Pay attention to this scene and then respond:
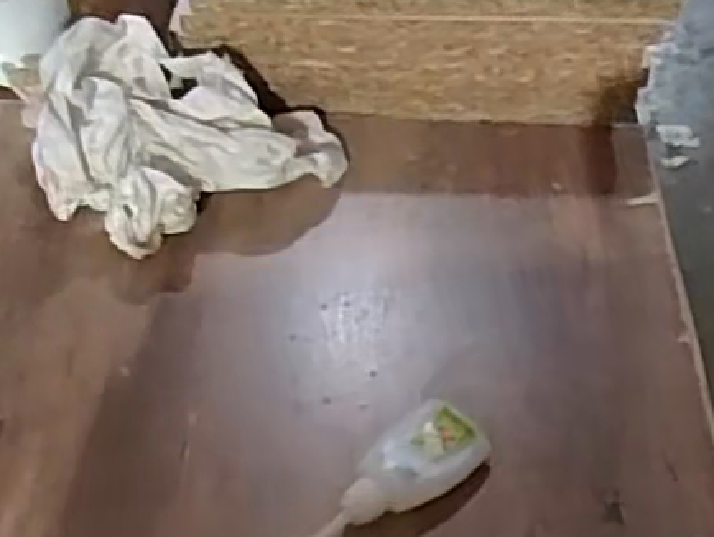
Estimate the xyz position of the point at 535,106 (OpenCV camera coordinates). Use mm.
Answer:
(111, -101, 620)

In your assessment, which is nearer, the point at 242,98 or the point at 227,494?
the point at 227,494

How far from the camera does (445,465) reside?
1.478 feet

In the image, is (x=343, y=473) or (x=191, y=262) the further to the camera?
(x=191, y=262)

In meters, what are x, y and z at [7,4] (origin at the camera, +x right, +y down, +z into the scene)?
(-0.222, -0.167, 0.620)

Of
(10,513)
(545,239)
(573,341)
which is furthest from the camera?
(545,239)

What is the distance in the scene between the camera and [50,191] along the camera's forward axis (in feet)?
1.809

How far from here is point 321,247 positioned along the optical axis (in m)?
0.546

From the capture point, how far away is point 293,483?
467mm

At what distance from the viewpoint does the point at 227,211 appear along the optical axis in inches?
22.36

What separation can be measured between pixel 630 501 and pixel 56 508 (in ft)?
0.832

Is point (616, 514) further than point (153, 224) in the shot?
No

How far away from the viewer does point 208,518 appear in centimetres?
45.2

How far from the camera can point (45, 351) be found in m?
0.499

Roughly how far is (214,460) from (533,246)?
21.5cm

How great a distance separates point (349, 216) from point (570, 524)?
210 millimetres

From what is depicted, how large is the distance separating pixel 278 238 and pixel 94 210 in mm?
106

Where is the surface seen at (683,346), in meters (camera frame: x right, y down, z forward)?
(0.164, 0.039, 0.508)

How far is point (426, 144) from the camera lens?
0.649 m

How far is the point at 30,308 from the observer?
0.517 metres

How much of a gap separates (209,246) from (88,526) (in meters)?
0.177

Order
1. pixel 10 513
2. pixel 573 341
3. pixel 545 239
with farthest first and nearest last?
pixel 545 239 → pixel 573 341 → pixel 10 513

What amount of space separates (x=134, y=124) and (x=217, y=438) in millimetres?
181
